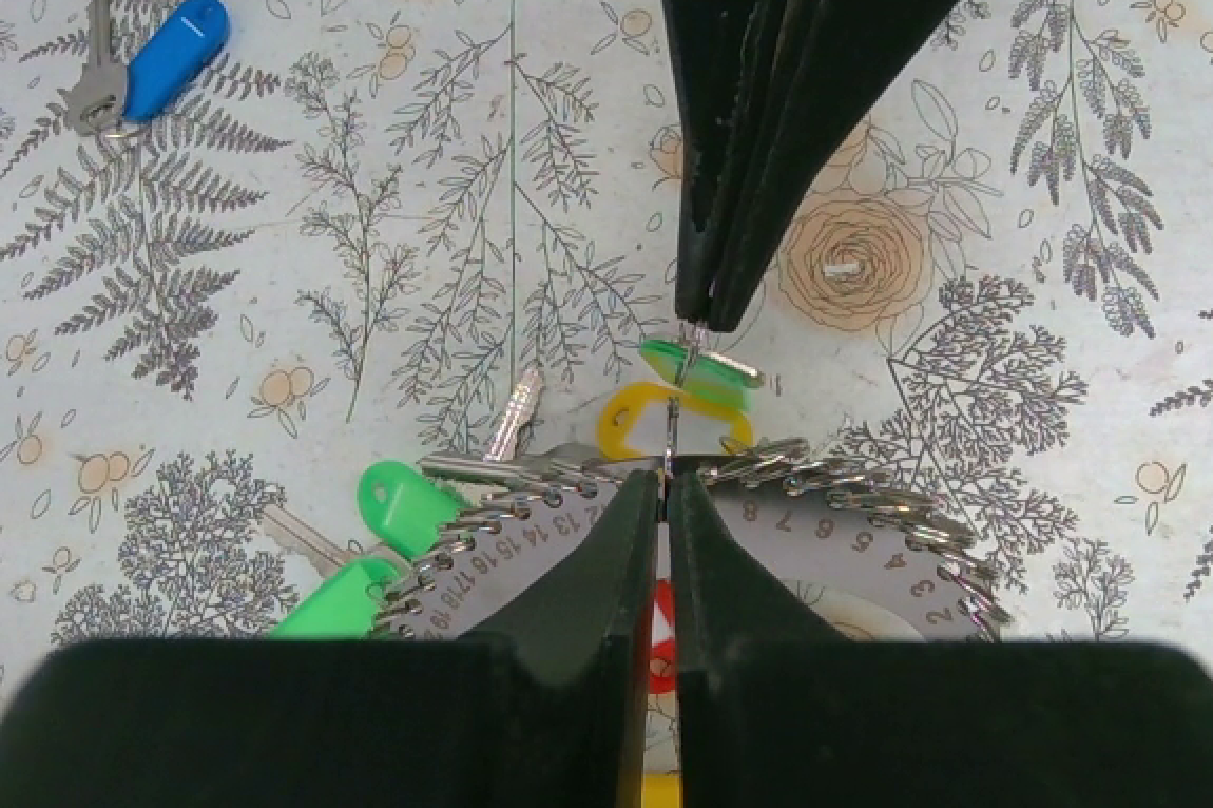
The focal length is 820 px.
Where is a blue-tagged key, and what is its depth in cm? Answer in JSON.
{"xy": [195, 34], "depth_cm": 26.1}
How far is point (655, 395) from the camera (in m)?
0.21
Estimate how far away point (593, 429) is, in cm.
21.6
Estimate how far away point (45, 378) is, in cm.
24.5
